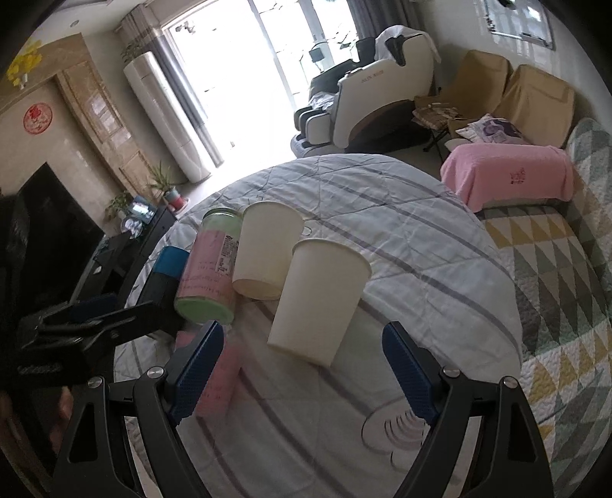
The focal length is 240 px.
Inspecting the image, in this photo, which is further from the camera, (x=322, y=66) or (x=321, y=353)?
(x=322, y=66)

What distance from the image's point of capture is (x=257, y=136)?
2715 millimetres

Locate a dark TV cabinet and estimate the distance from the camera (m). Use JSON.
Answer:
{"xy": [115, 261], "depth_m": 1.258}

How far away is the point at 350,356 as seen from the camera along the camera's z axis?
0.185 m

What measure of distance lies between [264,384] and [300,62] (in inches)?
110.32

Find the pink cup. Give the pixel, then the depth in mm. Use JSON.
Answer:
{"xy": [222, 379], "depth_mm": 169}

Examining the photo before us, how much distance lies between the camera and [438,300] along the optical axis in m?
0.186

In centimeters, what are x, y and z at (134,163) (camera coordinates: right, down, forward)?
(-157.2, -92.9, 167.0)

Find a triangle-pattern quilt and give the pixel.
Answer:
[566, 276]

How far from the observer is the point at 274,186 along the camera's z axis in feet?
1.277

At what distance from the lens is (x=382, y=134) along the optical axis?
147.4 centimetres

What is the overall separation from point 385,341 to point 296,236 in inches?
6.51

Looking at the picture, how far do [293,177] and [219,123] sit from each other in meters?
2.828

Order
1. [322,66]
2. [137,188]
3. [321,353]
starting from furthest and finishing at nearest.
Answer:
[137,188] > [322,66] > [321,353]

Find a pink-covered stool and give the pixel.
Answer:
(509,176)

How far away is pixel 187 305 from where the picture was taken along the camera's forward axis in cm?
21.6

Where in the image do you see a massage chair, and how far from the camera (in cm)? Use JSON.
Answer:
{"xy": [363, 107], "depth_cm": 128.3}

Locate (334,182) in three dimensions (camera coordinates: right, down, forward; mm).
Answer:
(50, -121, 342)

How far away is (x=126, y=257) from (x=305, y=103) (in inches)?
93.22

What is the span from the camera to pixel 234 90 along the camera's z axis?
2264mm

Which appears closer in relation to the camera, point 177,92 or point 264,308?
point 264,308

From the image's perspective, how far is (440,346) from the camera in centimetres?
16.2
